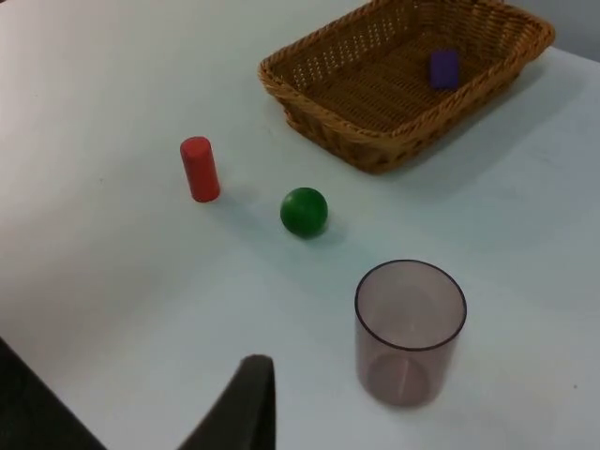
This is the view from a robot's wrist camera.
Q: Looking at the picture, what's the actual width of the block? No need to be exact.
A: To grasp the block, the gripper must open about 0.03 m.
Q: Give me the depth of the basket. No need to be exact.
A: The basket has a depth from the camera of 0.56 m.
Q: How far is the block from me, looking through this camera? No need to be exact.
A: The block has a depth from the camera of 0.66 m.
